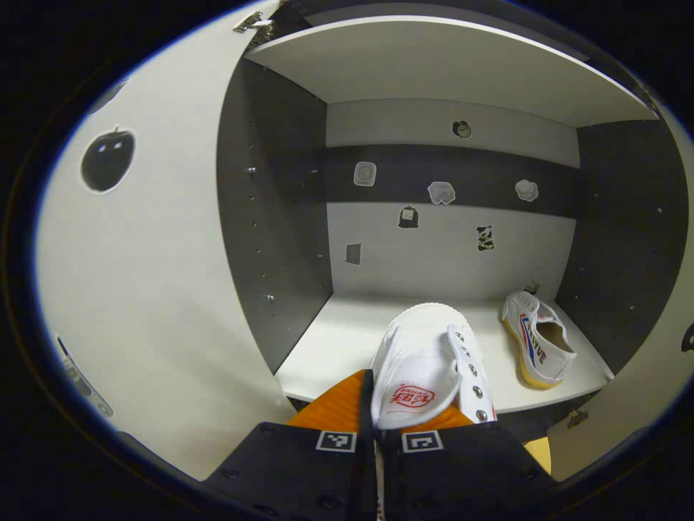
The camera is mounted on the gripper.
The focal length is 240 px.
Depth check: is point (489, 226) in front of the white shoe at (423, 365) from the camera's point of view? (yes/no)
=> no
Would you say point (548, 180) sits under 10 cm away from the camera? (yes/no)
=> no
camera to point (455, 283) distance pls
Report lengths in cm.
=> 39.7 cm
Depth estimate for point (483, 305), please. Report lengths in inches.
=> 15.1 in
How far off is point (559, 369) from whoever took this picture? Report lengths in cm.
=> 14.8 cm
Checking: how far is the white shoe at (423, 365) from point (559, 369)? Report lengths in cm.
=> 20.3 cm
